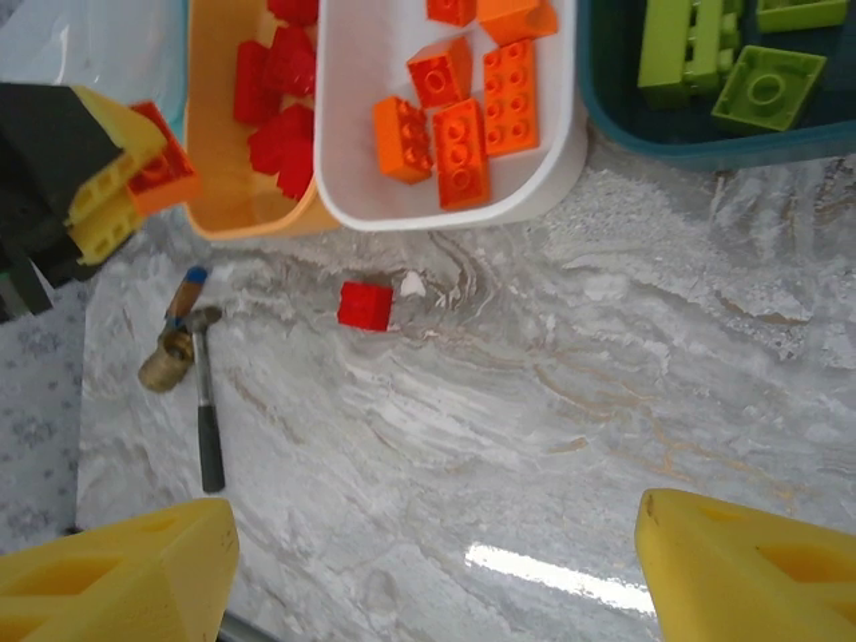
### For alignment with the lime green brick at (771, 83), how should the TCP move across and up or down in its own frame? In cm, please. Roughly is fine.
Go 15 centimeters right and 7 centimeters up.

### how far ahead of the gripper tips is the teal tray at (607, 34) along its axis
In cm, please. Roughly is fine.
Around 21 centimeters forward.

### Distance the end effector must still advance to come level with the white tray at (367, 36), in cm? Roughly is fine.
Roughly 33 centimeters ahead of the tips.

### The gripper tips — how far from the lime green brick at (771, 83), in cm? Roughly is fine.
Something like 24 centimeters.

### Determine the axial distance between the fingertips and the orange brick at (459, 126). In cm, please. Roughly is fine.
Estimated 28 centimeters.

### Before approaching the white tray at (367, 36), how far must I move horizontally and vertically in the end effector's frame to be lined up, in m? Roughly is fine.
It's 0.04 meters left and 0.10 meters up in the gripper's frame.

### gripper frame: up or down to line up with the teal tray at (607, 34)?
In the tool frame, the vertical direction toward the teal tray at (607, 34) is up.

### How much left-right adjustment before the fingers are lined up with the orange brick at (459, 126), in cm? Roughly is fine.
Should be 2 centimeters right.

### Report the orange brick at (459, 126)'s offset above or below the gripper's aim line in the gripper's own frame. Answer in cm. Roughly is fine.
It's 4 centimeters up.

